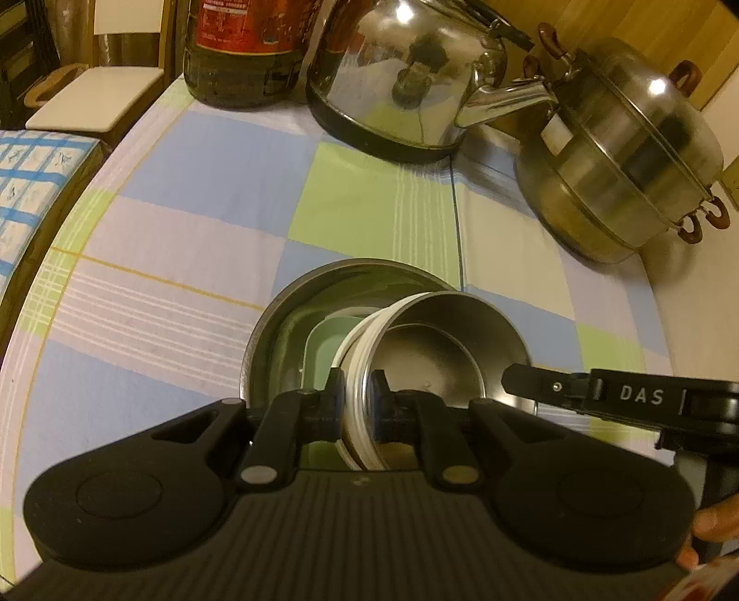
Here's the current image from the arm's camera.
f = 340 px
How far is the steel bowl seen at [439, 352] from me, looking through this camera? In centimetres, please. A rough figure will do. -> Depth: 20 centimetres.
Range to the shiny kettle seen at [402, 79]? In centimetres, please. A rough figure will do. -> 31 centimetres, roughly.
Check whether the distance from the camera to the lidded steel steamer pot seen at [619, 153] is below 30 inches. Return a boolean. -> true
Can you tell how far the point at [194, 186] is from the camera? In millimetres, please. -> 289 millimetres from the camera.
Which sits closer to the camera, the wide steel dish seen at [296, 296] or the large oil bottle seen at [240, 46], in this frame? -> The wide steel dish is closest.
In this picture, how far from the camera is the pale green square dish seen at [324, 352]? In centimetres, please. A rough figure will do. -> About 25 centimetres from the camera.
